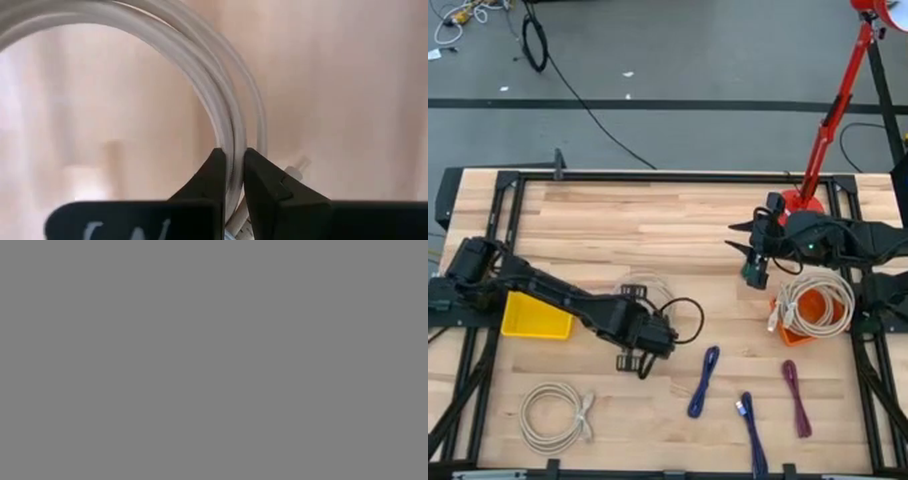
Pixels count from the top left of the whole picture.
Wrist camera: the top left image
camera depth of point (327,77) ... 129 mm.
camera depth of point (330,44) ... 125 mm.
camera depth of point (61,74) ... 181 mm.
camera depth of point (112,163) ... 186 mm.
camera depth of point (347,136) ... 134 mm.
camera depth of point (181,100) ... 157 mm.
